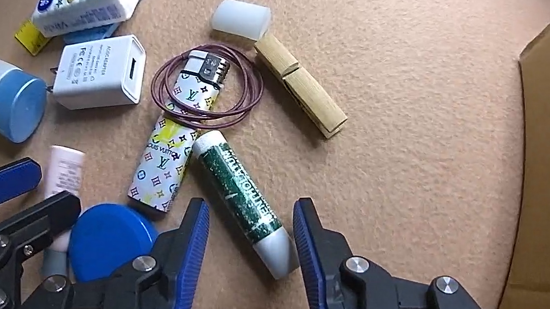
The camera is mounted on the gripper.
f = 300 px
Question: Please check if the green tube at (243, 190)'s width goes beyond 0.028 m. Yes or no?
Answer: No.

